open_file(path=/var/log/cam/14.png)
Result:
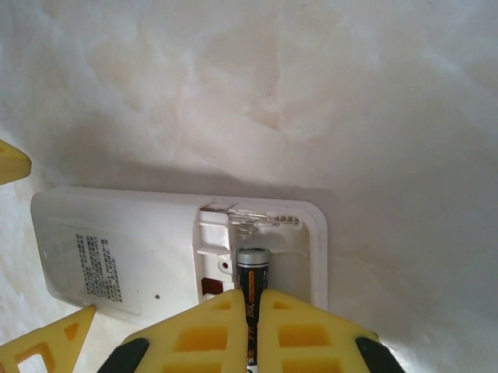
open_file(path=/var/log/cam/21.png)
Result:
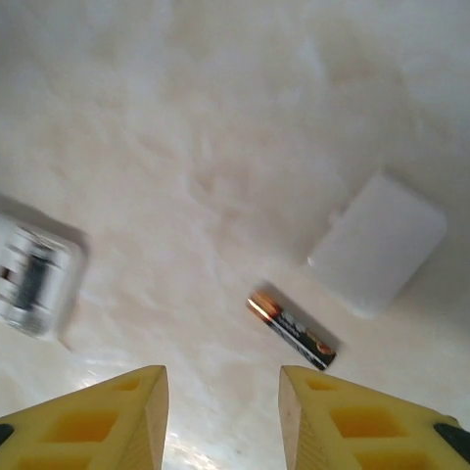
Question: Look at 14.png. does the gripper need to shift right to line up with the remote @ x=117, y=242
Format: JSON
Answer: {"value": false}

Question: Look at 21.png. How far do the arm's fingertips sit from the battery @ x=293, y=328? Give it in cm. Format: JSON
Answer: {"value_cm": 7.7}

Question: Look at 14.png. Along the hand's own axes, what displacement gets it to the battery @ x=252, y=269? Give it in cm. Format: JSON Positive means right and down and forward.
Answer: {"right_cm": 0.0, "down_cm": -1.0, "forward_cm": 0.5}

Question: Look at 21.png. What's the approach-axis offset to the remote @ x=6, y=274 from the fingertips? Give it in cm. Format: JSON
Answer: {"value_cm": 10.3}

